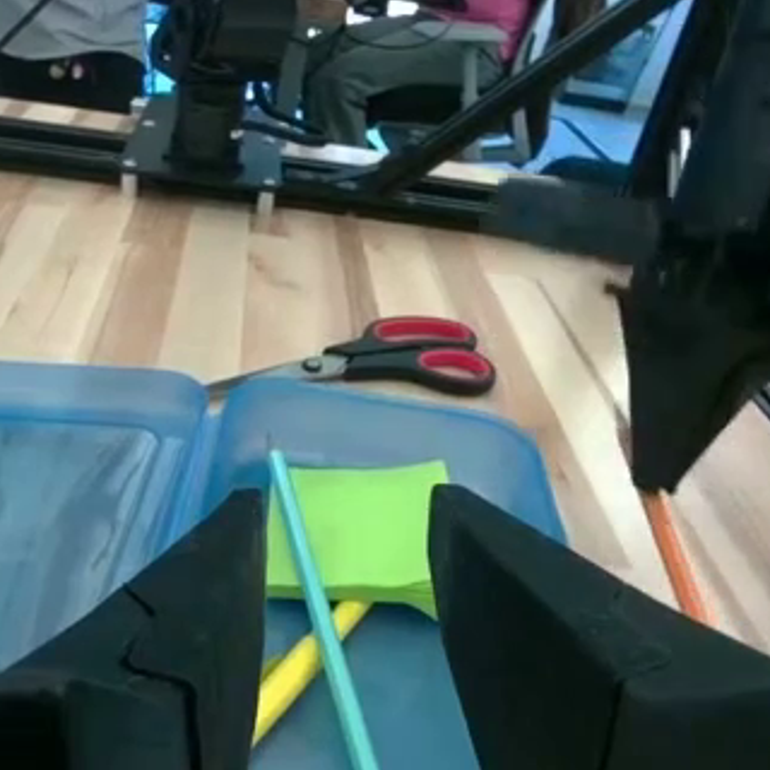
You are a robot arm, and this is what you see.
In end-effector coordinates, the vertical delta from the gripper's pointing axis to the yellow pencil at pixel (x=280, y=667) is 120 millimetres down.
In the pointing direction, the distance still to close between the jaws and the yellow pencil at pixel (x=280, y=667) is 115 millimetres.
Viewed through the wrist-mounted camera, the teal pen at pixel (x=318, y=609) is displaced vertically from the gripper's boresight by 110 millimetres down.
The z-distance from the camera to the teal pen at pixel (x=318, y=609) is 271 millimetres.
